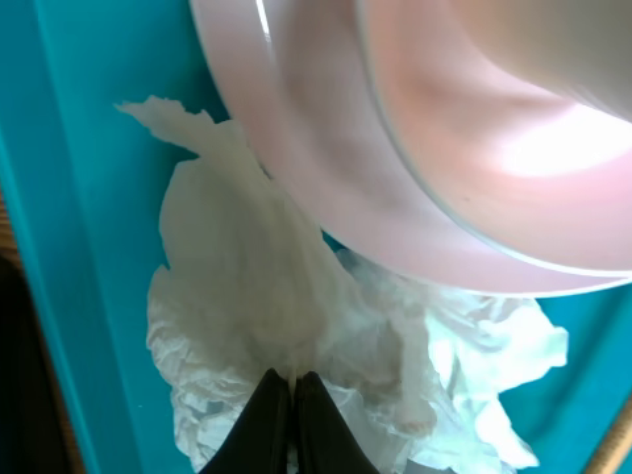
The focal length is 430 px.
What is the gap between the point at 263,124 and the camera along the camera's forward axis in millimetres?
113

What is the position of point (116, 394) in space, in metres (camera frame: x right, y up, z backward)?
(-0.080, -0.063, -0.166)

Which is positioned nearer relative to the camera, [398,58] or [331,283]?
[331,283]

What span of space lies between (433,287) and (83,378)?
0.128m

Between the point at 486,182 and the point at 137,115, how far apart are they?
4.10 inches

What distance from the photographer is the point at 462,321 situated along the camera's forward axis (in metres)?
0.127

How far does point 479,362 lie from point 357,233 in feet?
0.176

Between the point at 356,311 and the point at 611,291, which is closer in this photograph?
the point at 356,311

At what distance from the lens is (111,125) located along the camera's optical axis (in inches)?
5.05

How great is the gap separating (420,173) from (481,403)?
0.085 meters

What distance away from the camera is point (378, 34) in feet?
0.370

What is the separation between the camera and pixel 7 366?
13.9 cm

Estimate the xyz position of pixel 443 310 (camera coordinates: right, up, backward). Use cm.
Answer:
(3.7, -2.2, -12.8)

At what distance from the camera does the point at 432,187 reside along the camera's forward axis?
8.7 centimetres

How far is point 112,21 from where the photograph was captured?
0.117 meters

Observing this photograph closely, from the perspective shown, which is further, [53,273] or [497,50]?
[53,273]

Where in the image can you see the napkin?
[252, 290]

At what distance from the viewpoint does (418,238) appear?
0.129m
